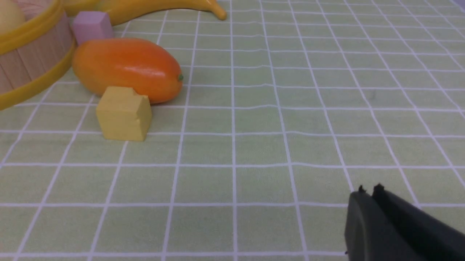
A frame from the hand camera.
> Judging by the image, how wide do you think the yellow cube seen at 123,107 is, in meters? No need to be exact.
0.05
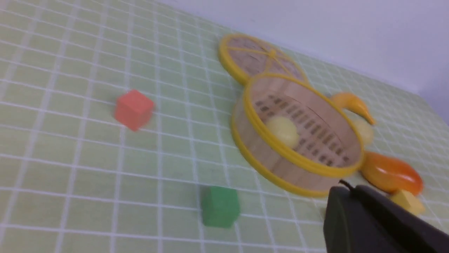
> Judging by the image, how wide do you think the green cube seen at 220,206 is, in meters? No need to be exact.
0.05
